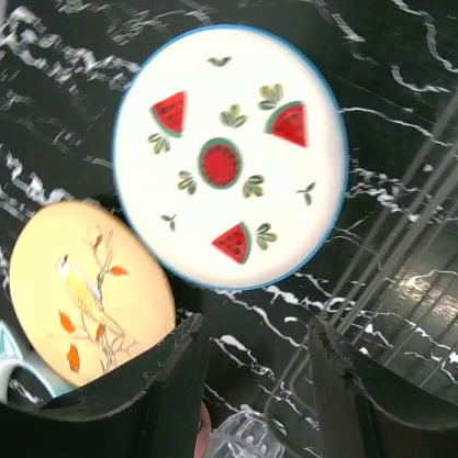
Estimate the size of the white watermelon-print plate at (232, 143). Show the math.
True size ≈ 20.4 cm
Edges: (230, 25), (230, 288)
Size in pixels = 288 - 25 = 263 px
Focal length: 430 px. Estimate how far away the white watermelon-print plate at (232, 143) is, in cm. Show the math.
Depth = focal length × true size / size in pixels = 430 × 20.4 / 263 = 33.4 cm
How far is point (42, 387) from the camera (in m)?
0.518
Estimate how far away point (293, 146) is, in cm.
33.0
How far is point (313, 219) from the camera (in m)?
0.337
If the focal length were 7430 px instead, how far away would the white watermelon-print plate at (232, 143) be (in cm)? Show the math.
Depth = focal length × true size / size in pixels = 7430 × 20.4 / 263 = 576.3 cm
